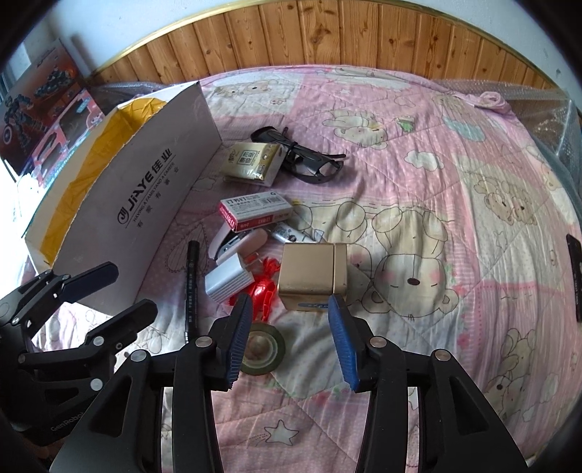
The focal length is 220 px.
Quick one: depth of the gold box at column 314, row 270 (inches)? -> about 6.6 inches
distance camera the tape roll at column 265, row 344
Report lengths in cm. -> about 17.4 centimeters
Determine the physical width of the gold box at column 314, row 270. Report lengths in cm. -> about 5.1 centimeters
